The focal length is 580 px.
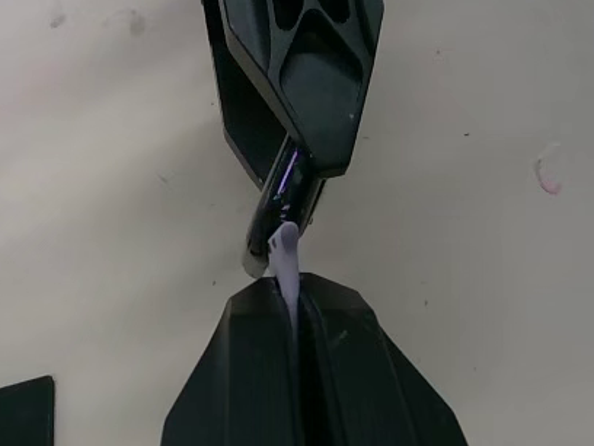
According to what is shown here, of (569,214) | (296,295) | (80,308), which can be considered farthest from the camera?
(80,308)

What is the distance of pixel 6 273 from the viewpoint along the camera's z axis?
0.776 ft

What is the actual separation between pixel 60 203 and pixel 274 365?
205 millimetres

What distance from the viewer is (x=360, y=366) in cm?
6.9

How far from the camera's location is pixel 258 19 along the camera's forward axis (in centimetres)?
9.4

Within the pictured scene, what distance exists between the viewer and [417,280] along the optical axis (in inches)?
7.02

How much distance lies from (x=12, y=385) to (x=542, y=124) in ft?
0.691

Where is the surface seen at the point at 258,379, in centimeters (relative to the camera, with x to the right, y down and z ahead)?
(-0.5, 1.8, 6.6)

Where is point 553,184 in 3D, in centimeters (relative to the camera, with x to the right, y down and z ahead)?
(7.7, -1.1, 17.9)

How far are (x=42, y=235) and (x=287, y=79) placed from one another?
0.183 meters

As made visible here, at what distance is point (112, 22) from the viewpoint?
283 mm

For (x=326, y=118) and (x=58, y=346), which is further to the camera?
(x=58, y=346)

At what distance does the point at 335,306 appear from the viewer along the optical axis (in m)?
0.080

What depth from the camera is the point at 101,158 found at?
24.6 cm

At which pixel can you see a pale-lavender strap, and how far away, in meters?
[286,255], 0.093 meters

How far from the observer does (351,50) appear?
9.5 centimetres

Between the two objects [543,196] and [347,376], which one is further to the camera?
[543,196]

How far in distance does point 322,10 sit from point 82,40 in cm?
23.0
